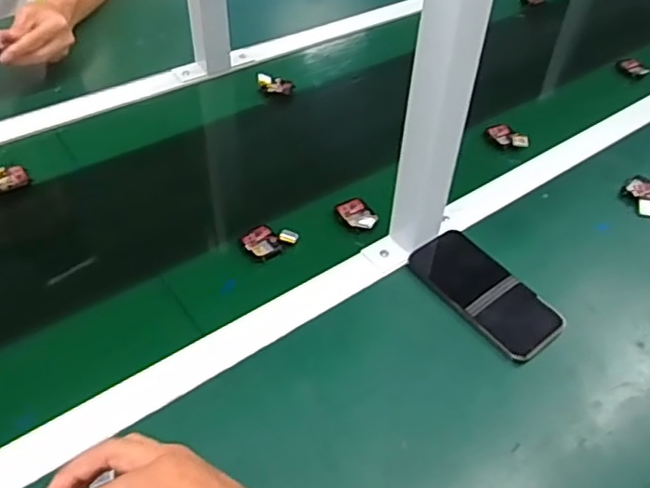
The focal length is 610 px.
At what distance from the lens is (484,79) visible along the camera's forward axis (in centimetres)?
150.8

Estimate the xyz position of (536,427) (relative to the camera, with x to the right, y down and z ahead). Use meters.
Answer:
(0.179, 0.154, 0.517)

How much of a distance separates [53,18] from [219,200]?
37.1 centimetres

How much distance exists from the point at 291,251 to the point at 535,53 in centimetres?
103.5

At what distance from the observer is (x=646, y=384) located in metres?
0.545

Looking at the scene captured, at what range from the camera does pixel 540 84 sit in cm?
143.5

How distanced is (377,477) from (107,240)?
35.52 inches

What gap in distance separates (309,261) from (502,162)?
30.2 cm

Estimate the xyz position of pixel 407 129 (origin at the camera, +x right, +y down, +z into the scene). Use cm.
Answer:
(7.7, -10.5, 55.7)

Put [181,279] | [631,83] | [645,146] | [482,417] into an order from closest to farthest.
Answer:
[482,417], [181,279], [645,146], [631,83]

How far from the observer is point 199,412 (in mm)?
521

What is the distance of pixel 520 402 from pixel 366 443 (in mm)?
141

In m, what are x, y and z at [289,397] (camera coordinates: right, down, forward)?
(-0.029, 0.130, 0.531)

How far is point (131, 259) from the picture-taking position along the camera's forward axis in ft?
4.103

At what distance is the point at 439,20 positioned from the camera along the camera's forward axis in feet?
1.536

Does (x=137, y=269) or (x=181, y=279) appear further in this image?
(x=137, y=269)

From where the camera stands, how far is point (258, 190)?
984mm

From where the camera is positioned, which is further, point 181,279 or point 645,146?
point 645,146

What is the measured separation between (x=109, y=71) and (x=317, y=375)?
29.13 inches

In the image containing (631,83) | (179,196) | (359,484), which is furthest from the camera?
(179,196)

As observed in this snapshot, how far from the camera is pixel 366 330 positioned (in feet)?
1.906

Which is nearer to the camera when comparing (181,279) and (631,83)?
(181,279)

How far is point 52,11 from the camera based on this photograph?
82.8 cm
